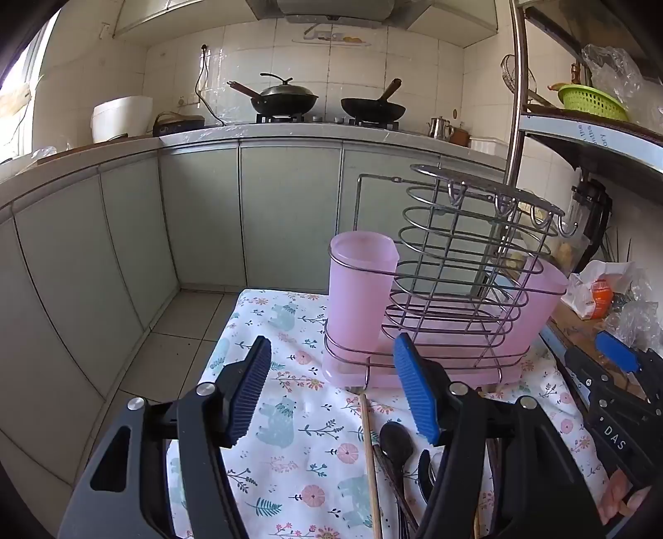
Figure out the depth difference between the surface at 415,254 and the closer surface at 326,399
0.845 m
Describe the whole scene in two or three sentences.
This is a kitchen with a curved run of pale green cabinets under a counter, where two dark pans sit on burners against a tiled wall. In front, a metal wire rack with pink plastic holders stands on a cloth printed with flowers and animals, next to some dark utensils. Black grippers with blue pads reach in from the bottom and right edges, and shelves with assorted kitchen items are on the right.
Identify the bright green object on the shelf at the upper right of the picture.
It is a green plastic basket with holes in its sides.
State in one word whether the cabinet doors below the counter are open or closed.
Closed
